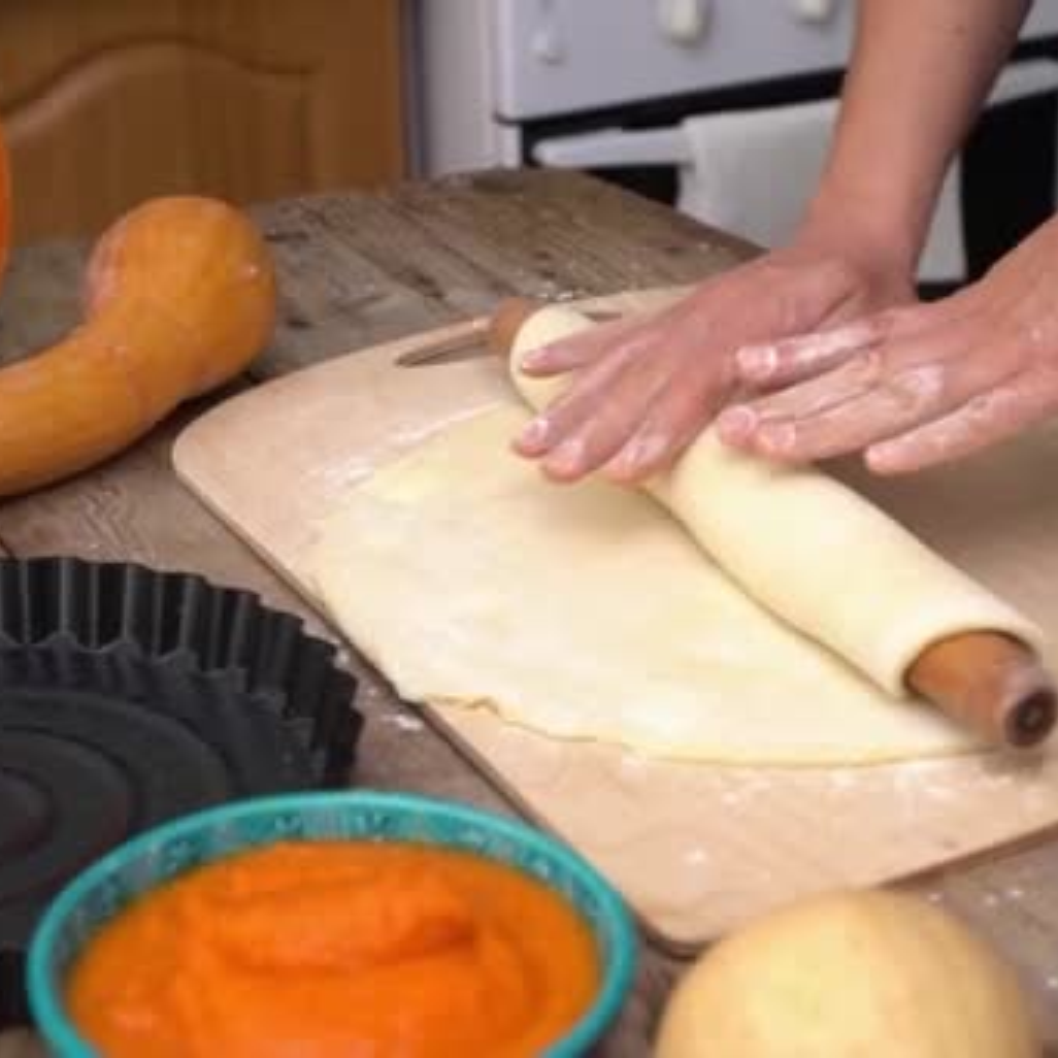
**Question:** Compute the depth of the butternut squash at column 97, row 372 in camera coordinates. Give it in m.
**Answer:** 1.5 metres

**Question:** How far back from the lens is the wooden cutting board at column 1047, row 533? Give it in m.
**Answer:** 1.4 metres

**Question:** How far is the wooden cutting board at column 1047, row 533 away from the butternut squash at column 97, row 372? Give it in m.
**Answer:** 0.4 metres

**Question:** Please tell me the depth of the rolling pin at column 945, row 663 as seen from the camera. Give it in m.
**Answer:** 1.2 metres

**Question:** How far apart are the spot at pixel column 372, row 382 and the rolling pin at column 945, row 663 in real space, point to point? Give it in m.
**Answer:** 0.4 metres

